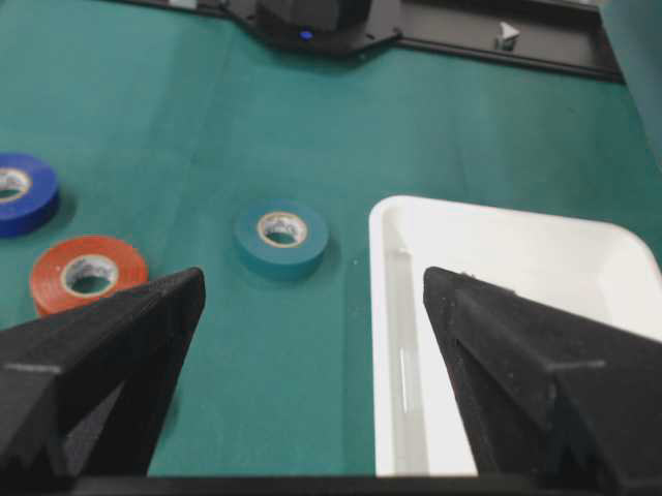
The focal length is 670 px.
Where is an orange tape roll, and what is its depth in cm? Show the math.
Position in the image: (79, 258)
Edges: (30, 288), (137, 252)
Size in pixels = √((137 - 30)² + (288 - 252)²) = 113 px
Actual size ≈ 7.1 cm
Distance from the camera = focal length · actual size / size in pixels = 670 · 7.1 / 113 = 42.1 cm
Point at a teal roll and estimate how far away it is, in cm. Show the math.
Position in the image: (281, 235)
Edges: (235, 224), (323, 253)
Size in pixels = √((323 - 235)² + (253 - 224)²) = 93 px
Actual size ≈ 6.8 cm
Distance from the camera = focal length · actual size / size in pixels = 670 · 6.8 / 93 = 49.0 cm
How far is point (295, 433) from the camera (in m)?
0.403
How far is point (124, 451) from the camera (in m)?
0.118
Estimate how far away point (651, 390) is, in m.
0.081
